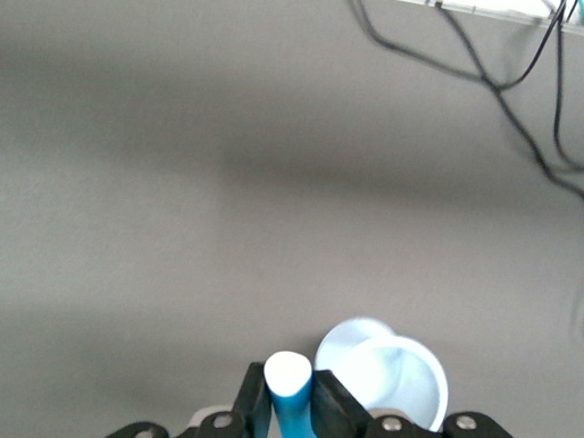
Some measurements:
I want to know how far the spot at (x=578, y=166) is from the camera.
Answer: 0.427 m
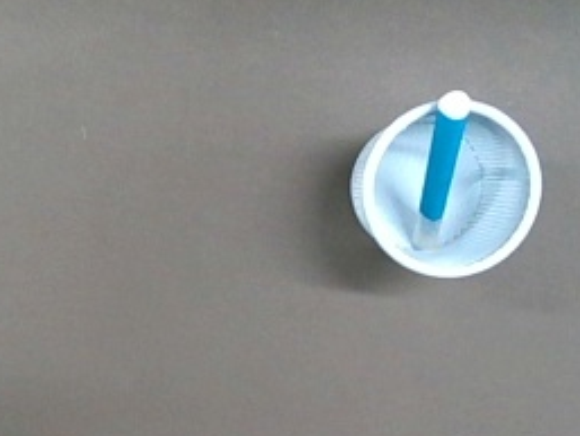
I want to know how far the spot at (x=50, y=206) is from the camera.
Answer: 0.547 m
